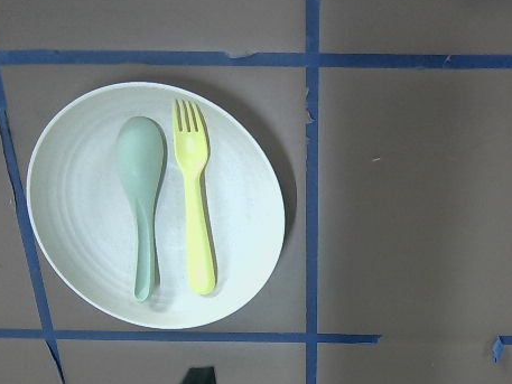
Can I get the width of the plate? Roughly 196 mm.
From this vantage point, how far off is the plate? Roughly 427 mm.
